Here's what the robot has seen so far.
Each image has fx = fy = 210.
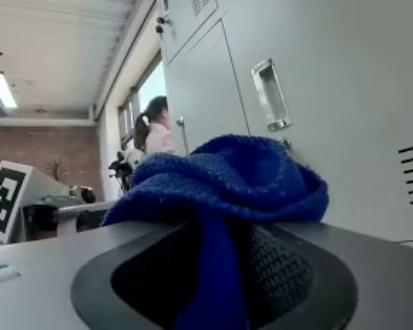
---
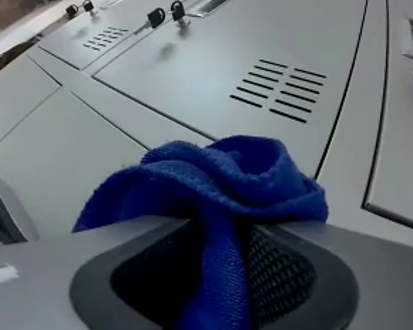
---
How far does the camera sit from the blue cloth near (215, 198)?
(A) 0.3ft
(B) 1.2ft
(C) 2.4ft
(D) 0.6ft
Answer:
(A)
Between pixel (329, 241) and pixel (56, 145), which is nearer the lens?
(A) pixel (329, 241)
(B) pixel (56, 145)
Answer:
(A)
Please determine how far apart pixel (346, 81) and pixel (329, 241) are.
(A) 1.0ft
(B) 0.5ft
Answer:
(B)
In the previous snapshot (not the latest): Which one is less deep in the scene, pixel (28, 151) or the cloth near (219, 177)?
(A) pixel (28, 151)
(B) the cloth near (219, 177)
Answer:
(B)
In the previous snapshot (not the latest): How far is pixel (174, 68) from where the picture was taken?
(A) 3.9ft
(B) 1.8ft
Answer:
(B)
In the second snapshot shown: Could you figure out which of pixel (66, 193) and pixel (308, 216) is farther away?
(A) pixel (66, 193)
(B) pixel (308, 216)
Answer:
(A)
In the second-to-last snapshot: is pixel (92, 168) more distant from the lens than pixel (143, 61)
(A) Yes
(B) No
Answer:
(A)
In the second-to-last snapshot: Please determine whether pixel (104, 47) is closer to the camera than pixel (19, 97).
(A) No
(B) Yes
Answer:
(B)
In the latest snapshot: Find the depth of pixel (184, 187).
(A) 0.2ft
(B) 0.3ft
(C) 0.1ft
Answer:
(B)
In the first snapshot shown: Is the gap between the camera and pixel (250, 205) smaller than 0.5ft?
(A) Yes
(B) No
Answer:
(A)
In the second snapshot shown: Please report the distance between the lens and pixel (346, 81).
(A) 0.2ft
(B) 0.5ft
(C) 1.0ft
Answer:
(B)
